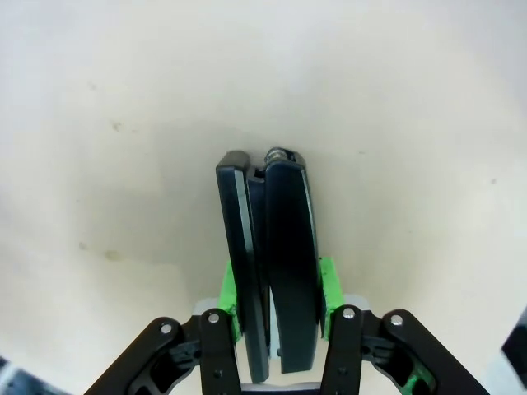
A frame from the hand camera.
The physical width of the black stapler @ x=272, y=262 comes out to 0.035 m.
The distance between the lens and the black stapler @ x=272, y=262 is 0.121 m.
